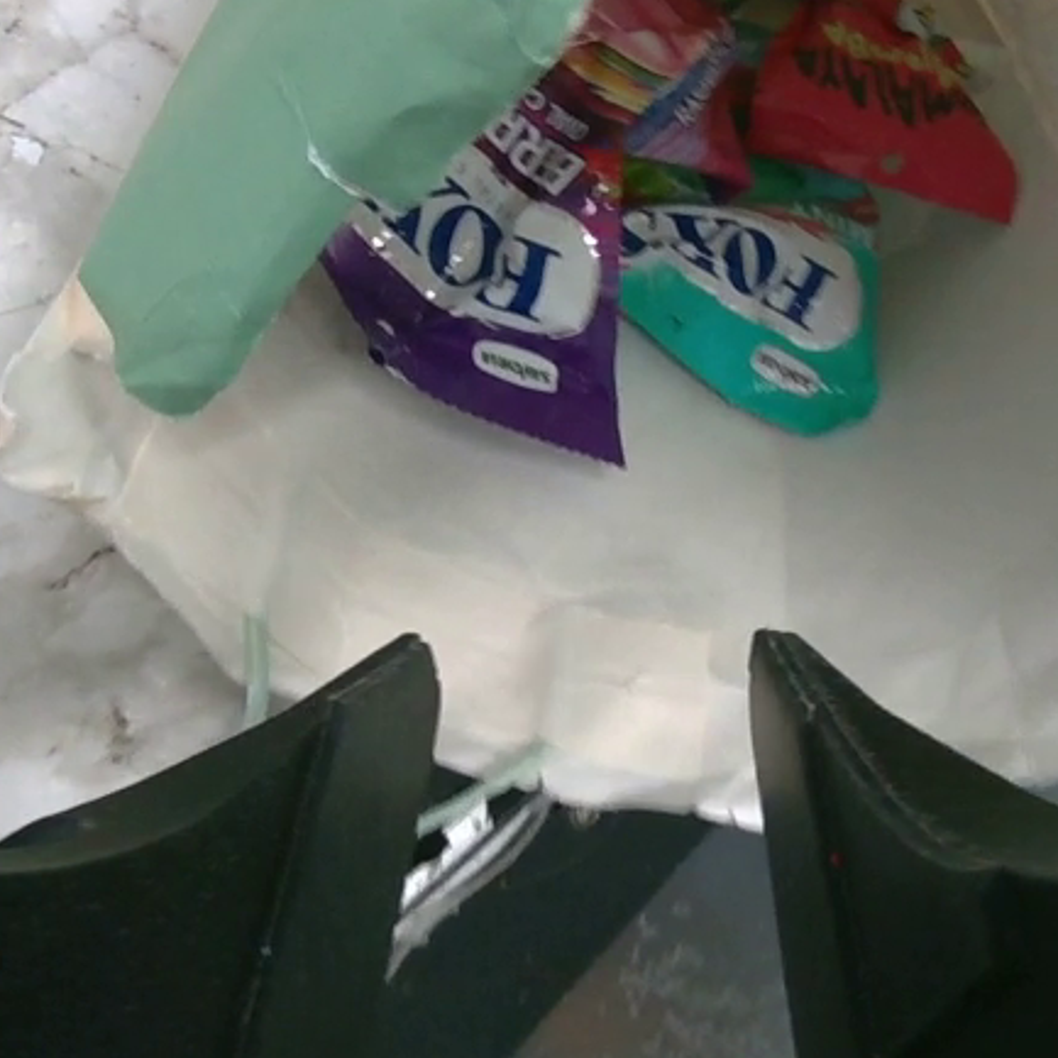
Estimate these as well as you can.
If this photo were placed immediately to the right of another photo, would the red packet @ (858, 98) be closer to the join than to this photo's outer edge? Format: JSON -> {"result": "no"}
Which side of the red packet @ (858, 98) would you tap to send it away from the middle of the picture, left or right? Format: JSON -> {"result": "left"}
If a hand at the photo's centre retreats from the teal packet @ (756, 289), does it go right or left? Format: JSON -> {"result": "left"}
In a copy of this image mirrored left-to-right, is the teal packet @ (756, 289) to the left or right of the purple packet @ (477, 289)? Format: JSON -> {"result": "left"}
